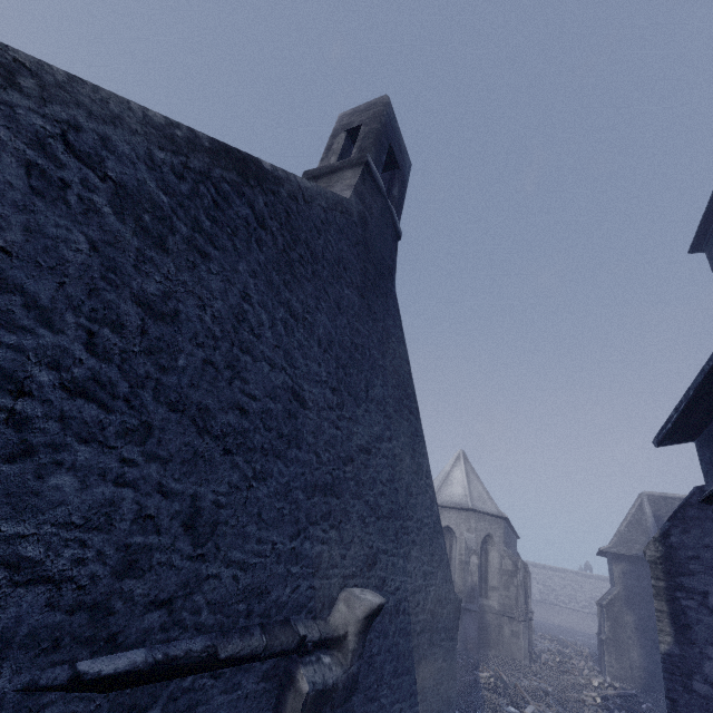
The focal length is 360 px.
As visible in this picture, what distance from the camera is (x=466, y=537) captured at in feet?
72.3

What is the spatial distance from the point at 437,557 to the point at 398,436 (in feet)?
10.5

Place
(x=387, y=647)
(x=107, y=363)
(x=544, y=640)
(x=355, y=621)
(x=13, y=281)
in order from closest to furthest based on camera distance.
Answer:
1. (x=13, y=281)
2. (x=107, y=363)
3. (x=355, y=621)
4. (x=387, y=647)
5. (x=544, y=640)

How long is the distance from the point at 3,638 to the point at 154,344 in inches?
64.4

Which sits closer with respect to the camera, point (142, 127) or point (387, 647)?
point (142, 127)

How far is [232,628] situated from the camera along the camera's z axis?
3035mm

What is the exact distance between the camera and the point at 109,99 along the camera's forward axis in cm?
227

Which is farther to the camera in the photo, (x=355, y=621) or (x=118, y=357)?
(x=355, y=621)

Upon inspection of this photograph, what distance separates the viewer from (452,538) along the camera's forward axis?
2288 centimetres

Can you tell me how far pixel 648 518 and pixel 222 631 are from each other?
3120 centimetres

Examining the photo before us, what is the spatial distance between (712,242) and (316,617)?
52.7 ft

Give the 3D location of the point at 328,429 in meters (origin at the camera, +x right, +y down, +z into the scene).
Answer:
(-0.36, 0.93, 4.57)

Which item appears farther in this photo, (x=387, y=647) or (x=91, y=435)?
(x=387, y=647)

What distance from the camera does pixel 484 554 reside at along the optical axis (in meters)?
22.6

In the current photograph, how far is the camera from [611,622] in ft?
73.8

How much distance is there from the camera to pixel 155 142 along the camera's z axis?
2479mm

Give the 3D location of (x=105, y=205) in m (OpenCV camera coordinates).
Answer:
(-1.53, -0.92, 2.17)

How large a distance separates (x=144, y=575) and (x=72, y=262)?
2.00 metres

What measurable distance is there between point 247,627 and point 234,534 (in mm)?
913

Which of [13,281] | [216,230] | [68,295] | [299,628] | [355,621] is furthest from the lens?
[355,621]

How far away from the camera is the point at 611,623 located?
22453 mm

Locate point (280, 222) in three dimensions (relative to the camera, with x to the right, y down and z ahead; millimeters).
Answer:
(-805, -1417, 3762)

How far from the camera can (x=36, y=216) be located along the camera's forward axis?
6.08ft
